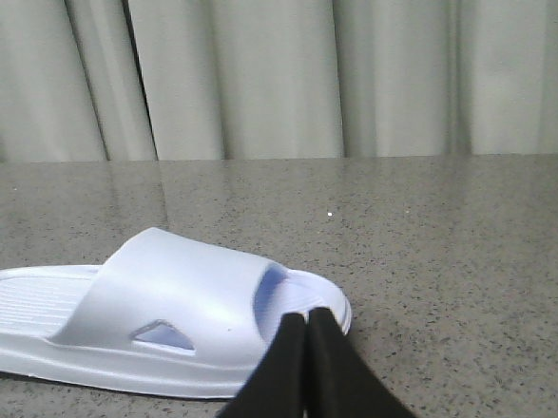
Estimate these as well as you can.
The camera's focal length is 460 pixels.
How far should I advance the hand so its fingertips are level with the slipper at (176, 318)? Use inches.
3.7 inches.
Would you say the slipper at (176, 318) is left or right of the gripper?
Left.
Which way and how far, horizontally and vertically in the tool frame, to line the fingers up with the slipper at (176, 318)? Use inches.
Left by 2.4 inches, then down by 2.0 inches.
